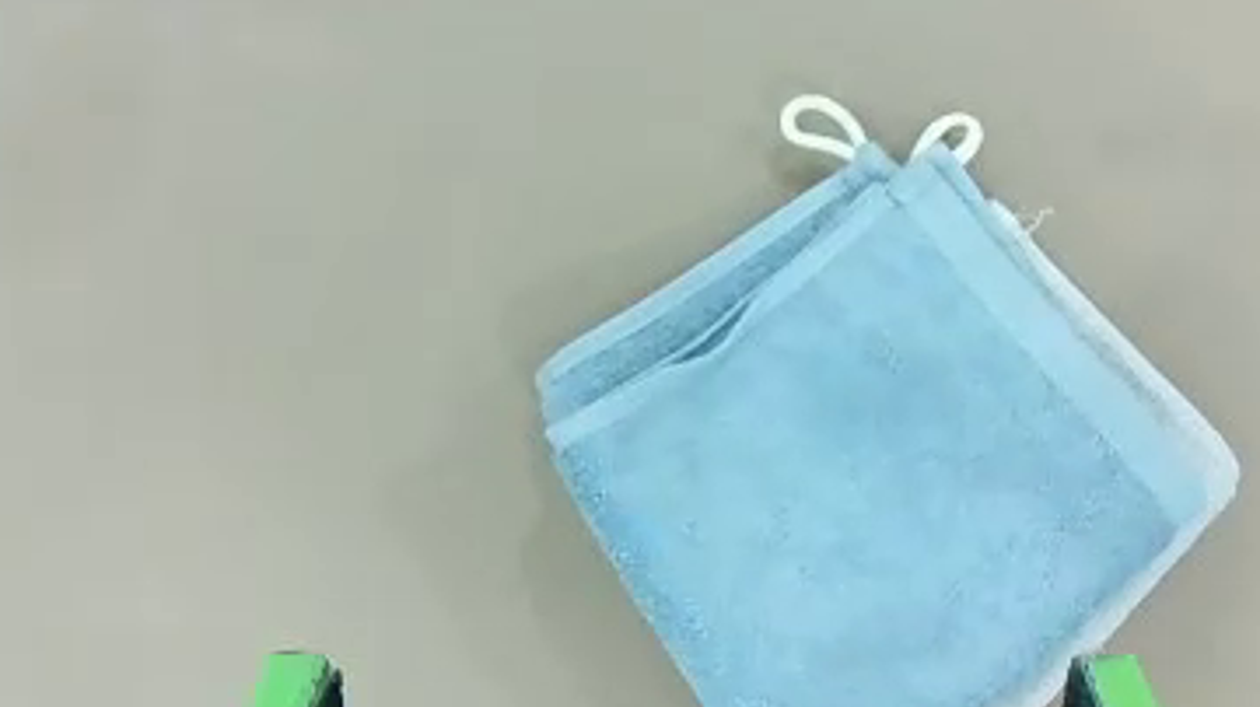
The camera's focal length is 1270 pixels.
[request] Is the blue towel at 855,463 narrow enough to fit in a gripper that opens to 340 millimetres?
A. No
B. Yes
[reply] B
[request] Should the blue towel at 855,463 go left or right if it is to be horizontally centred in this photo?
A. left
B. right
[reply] A
